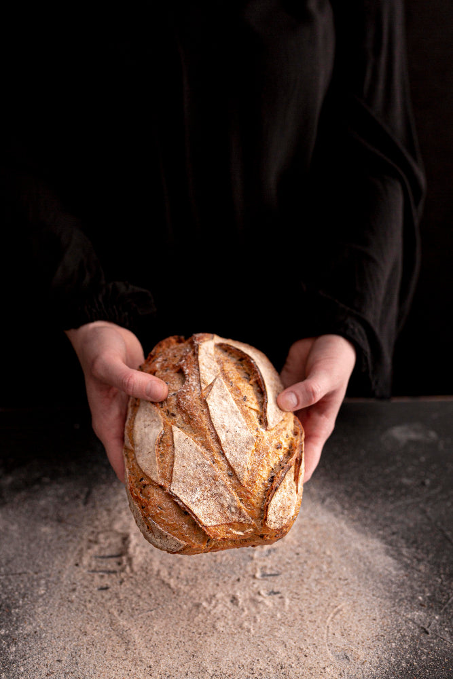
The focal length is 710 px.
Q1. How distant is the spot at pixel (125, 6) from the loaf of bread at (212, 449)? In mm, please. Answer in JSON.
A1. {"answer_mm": 512}

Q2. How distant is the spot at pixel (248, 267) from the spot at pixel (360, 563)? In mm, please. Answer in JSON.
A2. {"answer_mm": 418}

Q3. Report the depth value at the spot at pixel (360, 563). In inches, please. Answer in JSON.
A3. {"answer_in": 32.4}

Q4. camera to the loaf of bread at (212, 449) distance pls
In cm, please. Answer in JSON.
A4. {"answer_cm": 72.2}

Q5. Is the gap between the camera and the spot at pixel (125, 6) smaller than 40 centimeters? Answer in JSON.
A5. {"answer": false}

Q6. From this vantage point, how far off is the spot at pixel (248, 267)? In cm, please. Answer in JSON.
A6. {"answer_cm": 99.8}

